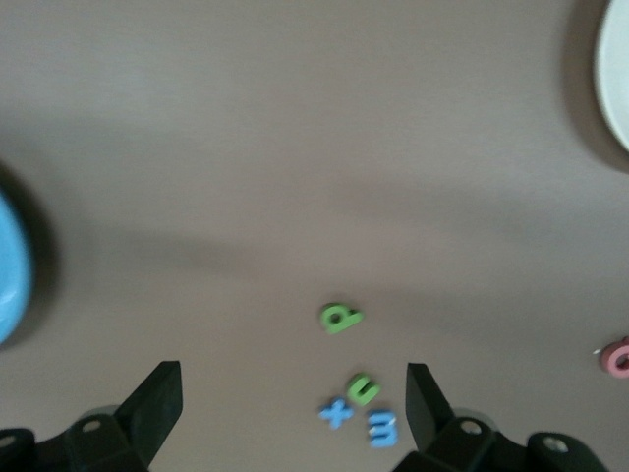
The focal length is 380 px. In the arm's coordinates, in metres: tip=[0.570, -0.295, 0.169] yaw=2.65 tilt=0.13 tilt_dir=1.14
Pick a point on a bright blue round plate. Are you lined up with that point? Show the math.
Bright blue round plate: pixel (16, 265)
Going straight down, the gripper lands at: (303, 269)
Error right in the picture: about -0.232 m
Error up in the picture: about 0.016 m
Picture right, in the arm's axes = (cos(yaw), sin(yaw)) = (cos(2.65), sin(2.65)) = (-0.882, 0.472)
Picture up, in the arm's axes = (-sin(yaw), cos(yaw)) = (-0.472, -0.882)
Move = error right * picture right + error up * picture up = -0.232 * (-0.882, 0.472) + 0.016 * (-0.472, -0.882) = (0.197, -0.124) m
Target = tip + move = (0.570, -0.295) + (0.197, -0.124) = (0.767, -0.419) m
Length of the move = sqrt(0.197^2 + (-0.124)^2) = 0.233 m
Lined up (within 0.02 m)? 0.233 >= 0.02, so no
